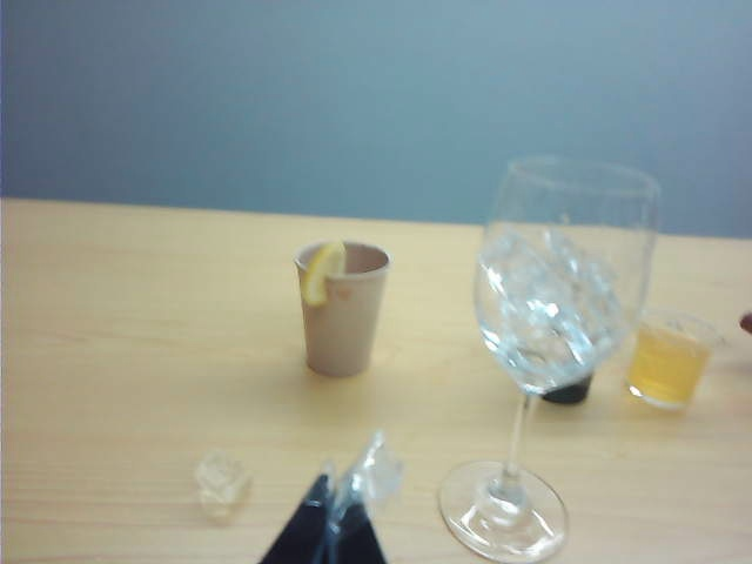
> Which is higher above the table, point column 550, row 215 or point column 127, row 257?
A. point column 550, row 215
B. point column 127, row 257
A
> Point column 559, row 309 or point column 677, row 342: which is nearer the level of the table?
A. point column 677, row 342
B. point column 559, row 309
A
